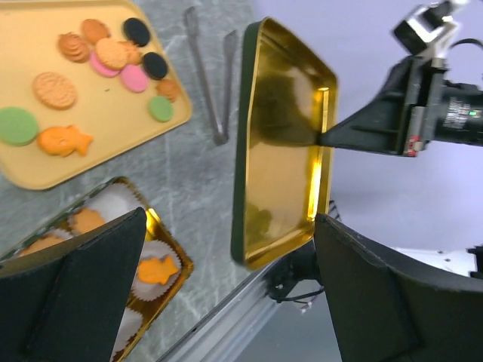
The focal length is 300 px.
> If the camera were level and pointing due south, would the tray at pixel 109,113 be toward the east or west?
east
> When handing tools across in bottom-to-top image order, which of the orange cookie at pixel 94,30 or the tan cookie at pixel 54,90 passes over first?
the tan cookie
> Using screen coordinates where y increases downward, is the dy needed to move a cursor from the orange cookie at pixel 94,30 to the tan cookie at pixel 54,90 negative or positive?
positive
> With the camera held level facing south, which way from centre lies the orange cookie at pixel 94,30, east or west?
east
